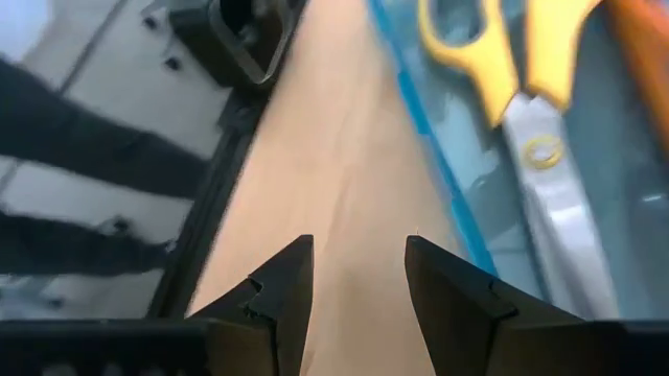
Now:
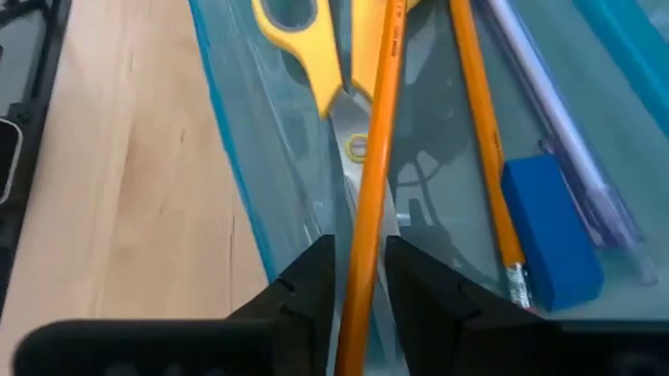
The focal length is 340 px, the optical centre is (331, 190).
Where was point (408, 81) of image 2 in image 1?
out of view
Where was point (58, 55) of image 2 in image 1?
out of view
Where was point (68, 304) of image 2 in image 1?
[307, 189]
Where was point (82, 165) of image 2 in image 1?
[331, 66]
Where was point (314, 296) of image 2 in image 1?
on the gripper
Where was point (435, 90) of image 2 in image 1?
out of view
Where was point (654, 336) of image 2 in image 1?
on the gripper
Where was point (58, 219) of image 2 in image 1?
[300, 111]
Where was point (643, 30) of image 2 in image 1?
out of view
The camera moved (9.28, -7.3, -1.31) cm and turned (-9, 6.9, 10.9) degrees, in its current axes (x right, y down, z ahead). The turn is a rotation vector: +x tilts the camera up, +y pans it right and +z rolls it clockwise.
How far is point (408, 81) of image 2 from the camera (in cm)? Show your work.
Match in image 1: out of view, so can't triangulate
Estimated depth: about 13.4 cm
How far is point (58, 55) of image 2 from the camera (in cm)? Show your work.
Match in image 1: out of view, so can't triangulate
Estimated depth: about 19.0 cm
